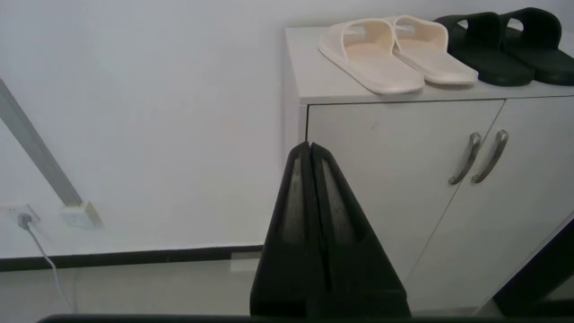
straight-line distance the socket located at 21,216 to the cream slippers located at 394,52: 33 inches
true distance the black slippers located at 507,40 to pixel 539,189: 8 inches
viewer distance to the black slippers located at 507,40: 14 inches
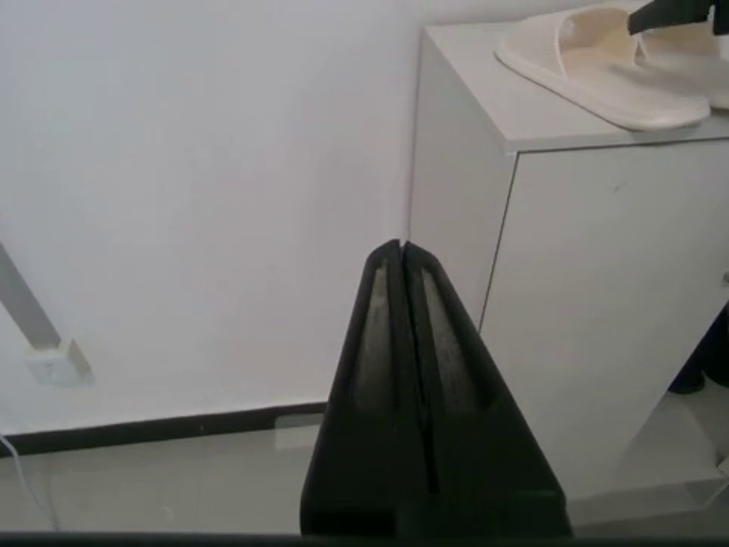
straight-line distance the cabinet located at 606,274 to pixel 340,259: 13 inches
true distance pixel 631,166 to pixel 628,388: 10 inches
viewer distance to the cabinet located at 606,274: 13 inches
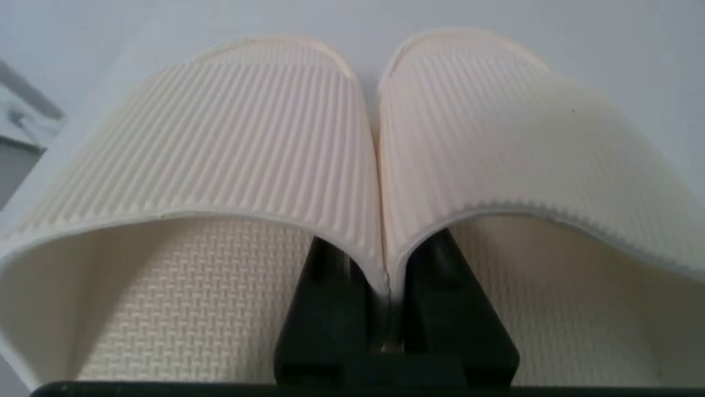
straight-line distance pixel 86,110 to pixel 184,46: 5 inches
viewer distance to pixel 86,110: 11 inches
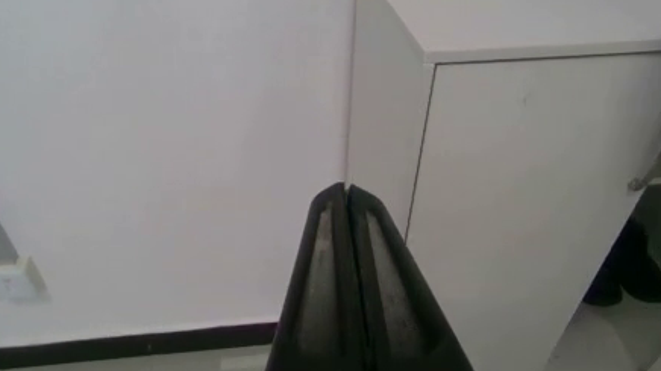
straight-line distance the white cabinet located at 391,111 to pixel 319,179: 10 inches
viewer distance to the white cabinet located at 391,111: 16 inches
